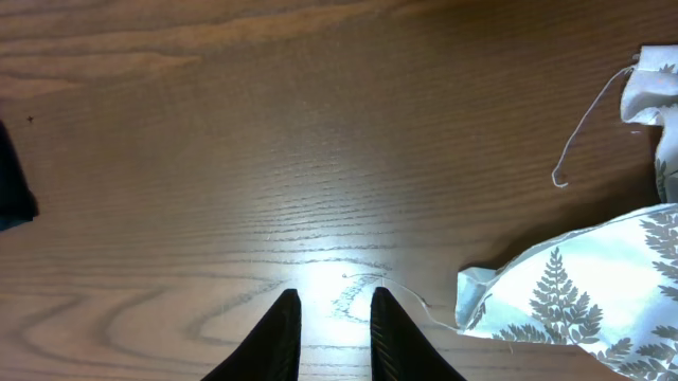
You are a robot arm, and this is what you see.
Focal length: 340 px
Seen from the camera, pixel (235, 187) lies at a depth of 27 centimeters.
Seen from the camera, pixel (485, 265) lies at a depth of 25 centimeters.
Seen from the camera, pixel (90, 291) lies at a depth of 31 centimeters.
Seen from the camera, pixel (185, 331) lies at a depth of 31 centimeters.
